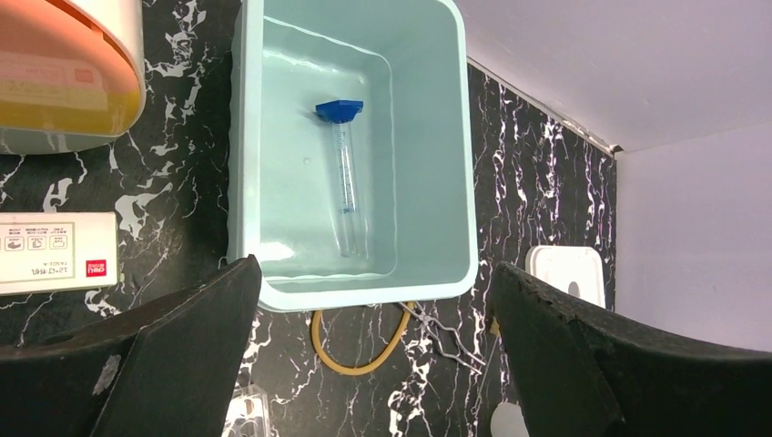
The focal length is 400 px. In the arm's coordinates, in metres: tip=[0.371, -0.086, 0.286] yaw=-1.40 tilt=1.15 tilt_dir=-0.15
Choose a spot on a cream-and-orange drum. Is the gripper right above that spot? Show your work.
Cream-and-orange drum: pixel (71, 40)
Spot straight below the gripper: (210, 281)
Gap right in the image: about -0.104 m
Gap up in the image: about 0.088 m
Image right, in the arm's axes = (cos(yaw), sin(yaw)) = (cos(-1.40), sin(-1.40)) = (0.170, -0.985)
Image up, in the arm's axes = (-sin(yaw), cos(yaw)) = (0.985, 0.170)
Move = gap right * image right + gap up * image up = -0.104 * (0.170, -0.985) + 0.088 * (0.985, 0.170) = (0.069, 0.117) m
Target = tip + move = (0.371, -0.086) + (0.069, 0.117) = (0.440, 0.031) m
Length of the move = sqrt(0.069^2 + 0.117^2) = 0.136 m
Lined up (within 0.02 m)? 0.136 >= 0.02, so no
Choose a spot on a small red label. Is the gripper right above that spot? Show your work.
Small red label: pixel (95, 266)
Spot straight below the gripper: (210, 281)
Gap right in the image: about -0.091 m
Gap up in the image: about 0.010 m
Image right, in the arm's axes = (cos(yaw), sin(yaw)) = (cos(-1.40), sin(-1.40)) = (0.170, -0.985)
Image up, in the arm's axes = (-sin(yaw), cos(yaw)) = (0.985, 0.170)
Move = gap right * image right + gap up * image up = -0.091 * (0.170, -0.985) + 0.010 * (0.985, 0.170) = (-0.006, 0.091) m
Target = tip + move = (0.371, -0.086) + (-0.006, 0.091) = (0.365, 0.005) m
Length of the move = sqrt((-0.006)^2 + 0.091^2) = 0.091 m
Lined up (within 0.02 m)? 0.091 >= 0.02, so no
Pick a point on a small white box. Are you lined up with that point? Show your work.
Small white box: pixel (57, 245)
Spot straight below the gripper: (210, 281)
Gap right in the image: about -0.114 m
Gap up in the image: about 0.024 m
Image right, in the arm's axes = (cos(yaw), sin(yaw)) = (cos(-1.40), sin(-1.40)) = (0.170, -0.985)
Image up, in the arm's axes = (-sin(yaw), cos(yaw)) = (0.985, 0.170)
Move = gap right * image right + gap up * image up = -0.114 * (0.170, -0.985) + 0.024 * (0.985, 0.170) = (0.004, 0.116) m
Target = tip + move = (0.371, -0.086) + (0.004, 0.116) = (0.375, 0.030) m
Length of the move = sqrt(0.004^2 + 0.116^2) = 0.116 m
Lined up (within 0.02 m)? 0.116 >= 0.02, so no
